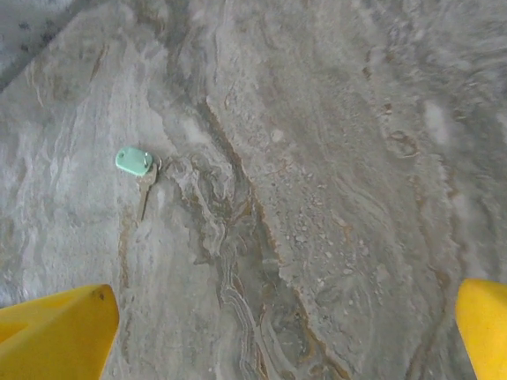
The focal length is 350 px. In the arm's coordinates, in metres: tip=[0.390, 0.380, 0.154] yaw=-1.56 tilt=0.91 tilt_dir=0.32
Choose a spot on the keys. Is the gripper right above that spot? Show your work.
Keys: pixel (143, 188)
Spot straight below the gripper: (366, 306)
Gap right in the picture ≈ -0.186 m
Gap up in the picture ≈ 0.102 m
Picture right, in the arm's axes = (cos(yaw), sin(yaw)) = (cos(-1.56), sin(-1.56)) = (0.011, -1.000)
Picture up, in the arm's axes = (-sin(yaw), cos(yaw)) = (1.000, 0.011)
Move = gap right × picture right + gap up × picture up = -0.186 × (0.011, -1.000) + 0.102 × (1.000, 0.011) = (0.100, 0.187) m
Goal = tip + move = (0.390, 0.380) + (0.100, 0.187) = (0.490, 0.567) m
Length of the move = √(0.100² + 0.187²) = 0.212 m
Lined up (within 0.02 m)? 0.212 ≥ 0.02, so no
